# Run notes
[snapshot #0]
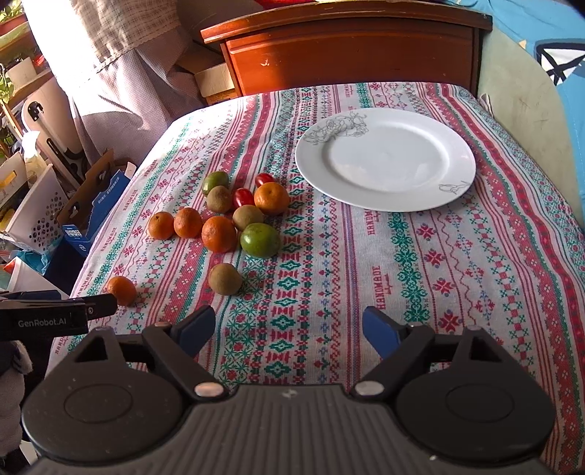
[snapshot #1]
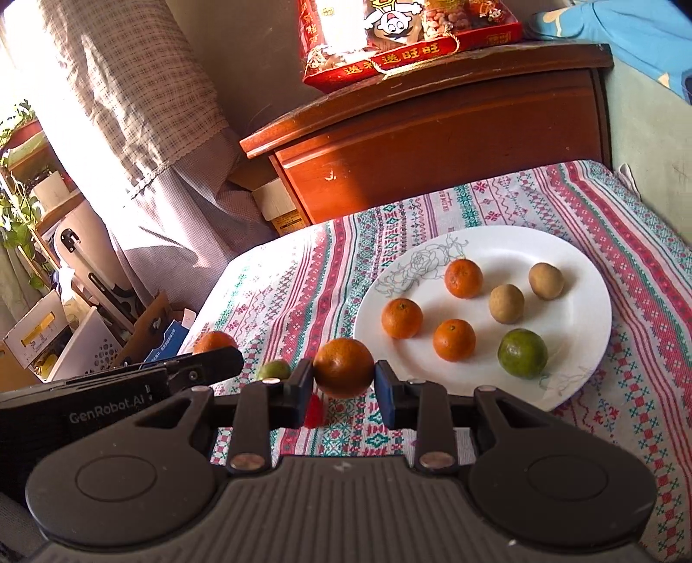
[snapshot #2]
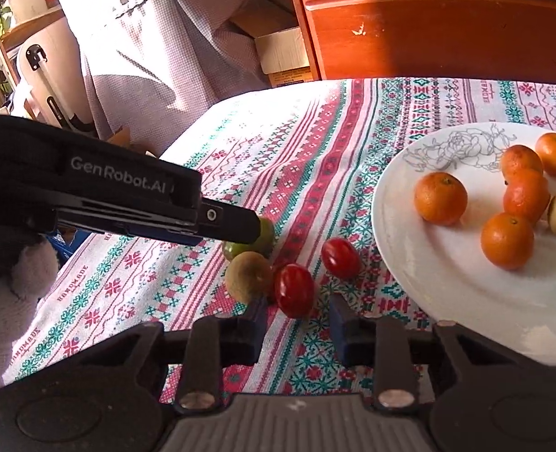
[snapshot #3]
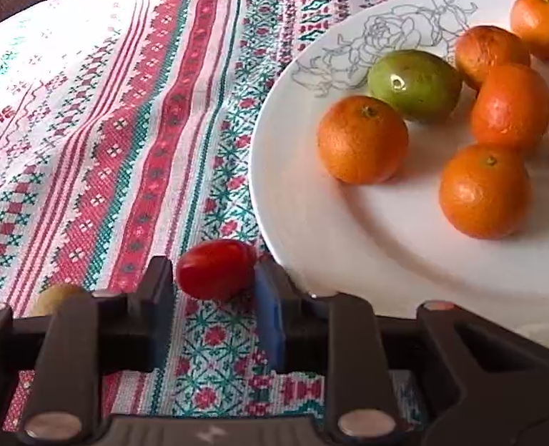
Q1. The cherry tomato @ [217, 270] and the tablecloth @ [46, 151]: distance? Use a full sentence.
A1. The segment joining the cherry tomato @ [217, 270] and the tablecloth @ [46, 151] has a length of 13.2cm.

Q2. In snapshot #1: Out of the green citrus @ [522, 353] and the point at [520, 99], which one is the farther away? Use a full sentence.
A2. Of the green citrus @ [522, 353] and the point at [520, 99], the one with the larger depth is the point at [520, 99].

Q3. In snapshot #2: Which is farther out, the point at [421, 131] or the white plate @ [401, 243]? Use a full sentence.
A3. Of the two, the point at [421, 131] and the white plate @ [401, 243], the farther is the point at [421, 131].

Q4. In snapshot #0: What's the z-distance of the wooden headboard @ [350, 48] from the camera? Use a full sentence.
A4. The camera sees the wooden headboard @ [350, 48] at a depth of 35.1cm.

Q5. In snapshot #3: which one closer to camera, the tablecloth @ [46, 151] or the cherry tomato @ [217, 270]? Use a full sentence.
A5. For the tablecloth @ [46, 151] versus the cherry tomato @ [217, 270], closer to the camera is the cherry tomato.

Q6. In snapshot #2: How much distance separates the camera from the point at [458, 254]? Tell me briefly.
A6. The point at [458, 254] is at a depth of 16.1cm.

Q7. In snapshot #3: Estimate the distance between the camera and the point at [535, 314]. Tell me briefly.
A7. The camera is separated from the point at [535, 314] by 13.6cm.

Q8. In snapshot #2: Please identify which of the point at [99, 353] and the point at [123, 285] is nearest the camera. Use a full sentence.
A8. Of the point at [99, 353] and the point at [123, 285], the one in front from the camera's view is the point at [99, 353].

